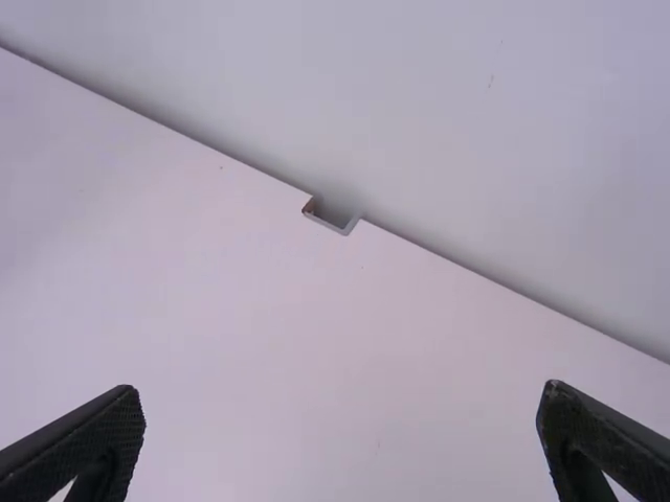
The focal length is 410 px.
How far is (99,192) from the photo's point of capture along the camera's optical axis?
49.1 centimetres

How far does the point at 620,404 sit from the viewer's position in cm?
37.7

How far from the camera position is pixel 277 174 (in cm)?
54.0

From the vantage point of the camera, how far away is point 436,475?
1.116 feet

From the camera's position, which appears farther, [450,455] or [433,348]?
[433,348]

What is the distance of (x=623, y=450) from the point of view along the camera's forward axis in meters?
0.067

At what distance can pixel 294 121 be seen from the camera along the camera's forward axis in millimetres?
457

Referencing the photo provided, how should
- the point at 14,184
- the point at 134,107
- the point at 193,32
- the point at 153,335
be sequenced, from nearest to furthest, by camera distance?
the point at 153,335 → the point at 193,32 → the point at 14,184 → the point at 134,107

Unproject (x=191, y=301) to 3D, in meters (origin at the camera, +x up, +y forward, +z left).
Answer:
(-0.047, 0.418, 0.148)

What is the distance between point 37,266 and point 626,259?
0.581 meters

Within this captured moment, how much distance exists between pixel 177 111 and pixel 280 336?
35.8 cm

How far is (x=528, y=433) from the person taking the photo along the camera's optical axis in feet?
1.182

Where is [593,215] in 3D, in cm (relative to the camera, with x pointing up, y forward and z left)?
(3.4, 34.8, -22.0)

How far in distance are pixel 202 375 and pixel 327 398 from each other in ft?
0.383

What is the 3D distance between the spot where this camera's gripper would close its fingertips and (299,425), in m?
0.288

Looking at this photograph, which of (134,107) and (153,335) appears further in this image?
(134,107)

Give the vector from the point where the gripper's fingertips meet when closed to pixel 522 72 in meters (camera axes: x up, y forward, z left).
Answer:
(0.168, 0.200, -0.135)

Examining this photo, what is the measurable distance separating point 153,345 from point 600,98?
1.384 feet

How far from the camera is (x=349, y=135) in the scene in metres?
0.429

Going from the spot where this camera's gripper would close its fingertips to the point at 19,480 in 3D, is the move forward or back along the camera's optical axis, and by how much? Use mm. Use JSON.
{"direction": "back", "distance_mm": 34}

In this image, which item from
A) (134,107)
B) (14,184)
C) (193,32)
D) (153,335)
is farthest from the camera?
(134,107)

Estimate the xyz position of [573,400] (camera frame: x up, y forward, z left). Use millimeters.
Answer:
(-29, 81, -47)

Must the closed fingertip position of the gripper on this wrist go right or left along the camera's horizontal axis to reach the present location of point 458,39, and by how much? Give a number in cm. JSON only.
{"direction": "right", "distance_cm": 8.9}

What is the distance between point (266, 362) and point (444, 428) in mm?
171

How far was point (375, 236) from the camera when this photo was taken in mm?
472

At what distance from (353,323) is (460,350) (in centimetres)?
10.7

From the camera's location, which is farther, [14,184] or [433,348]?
[14,184]
